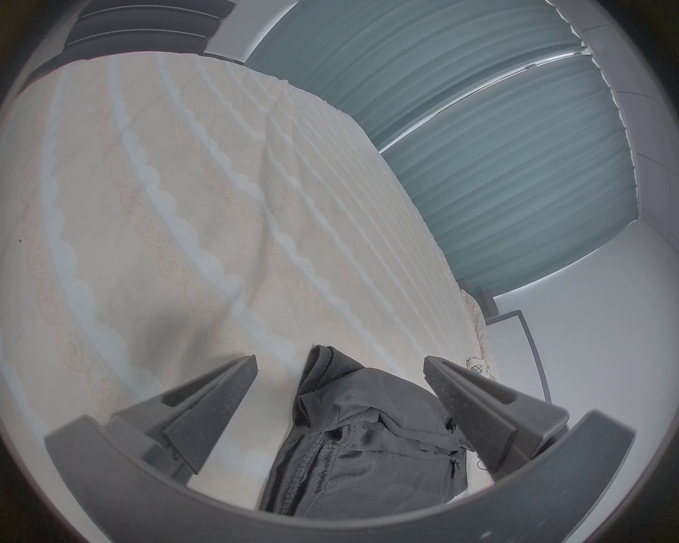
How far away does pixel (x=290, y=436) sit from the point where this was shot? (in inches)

3.9 in

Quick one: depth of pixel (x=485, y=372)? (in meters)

0.547 m

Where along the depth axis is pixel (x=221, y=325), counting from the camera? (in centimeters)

10.3 cm

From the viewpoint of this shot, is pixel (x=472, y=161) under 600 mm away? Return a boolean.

False

